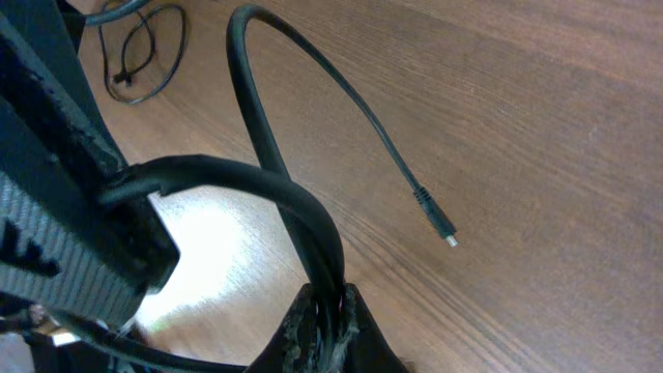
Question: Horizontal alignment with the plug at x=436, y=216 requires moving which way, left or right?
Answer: right

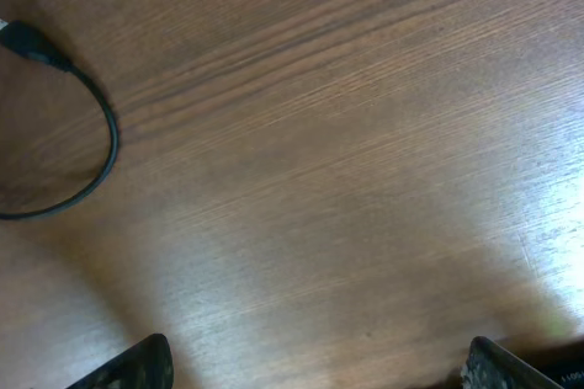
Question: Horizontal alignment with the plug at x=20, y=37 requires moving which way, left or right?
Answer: left

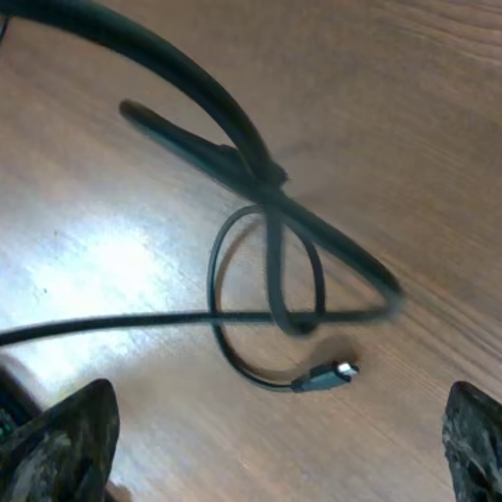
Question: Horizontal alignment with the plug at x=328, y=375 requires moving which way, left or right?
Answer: right

